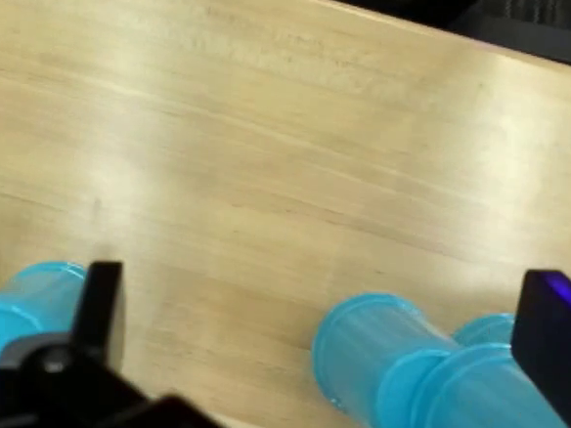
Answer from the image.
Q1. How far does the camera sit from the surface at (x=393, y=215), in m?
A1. 0.449 m

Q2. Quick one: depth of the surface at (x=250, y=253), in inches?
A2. 17.4 in

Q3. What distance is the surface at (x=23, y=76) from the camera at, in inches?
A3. 17.2 in

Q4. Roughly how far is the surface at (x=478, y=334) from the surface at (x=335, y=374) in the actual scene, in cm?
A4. 9.0 cm

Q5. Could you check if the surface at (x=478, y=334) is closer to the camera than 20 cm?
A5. nope

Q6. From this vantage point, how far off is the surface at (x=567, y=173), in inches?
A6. 18.0 in

